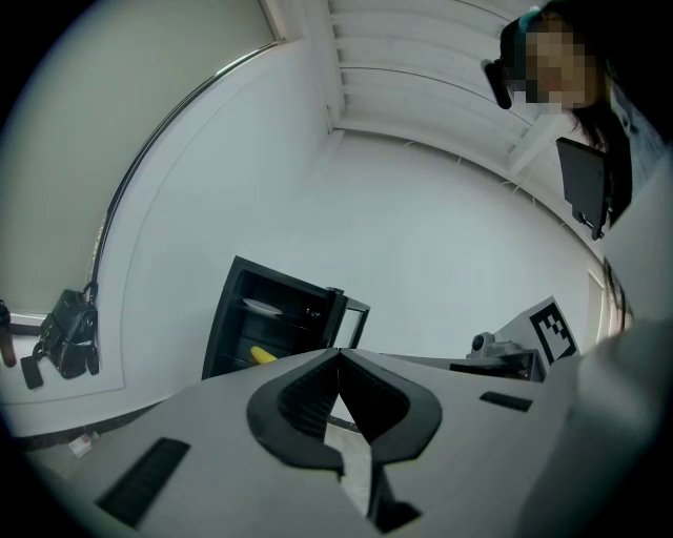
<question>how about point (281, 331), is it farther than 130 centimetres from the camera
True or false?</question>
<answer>false</answer>
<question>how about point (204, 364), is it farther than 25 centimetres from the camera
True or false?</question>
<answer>true</answer>
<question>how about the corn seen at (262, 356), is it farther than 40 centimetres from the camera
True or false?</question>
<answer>true</answer>
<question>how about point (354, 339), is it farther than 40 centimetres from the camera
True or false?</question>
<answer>true</answer>
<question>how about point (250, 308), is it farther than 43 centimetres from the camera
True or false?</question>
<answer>true</answer>
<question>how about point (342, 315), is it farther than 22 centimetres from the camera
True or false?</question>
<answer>true</answer>
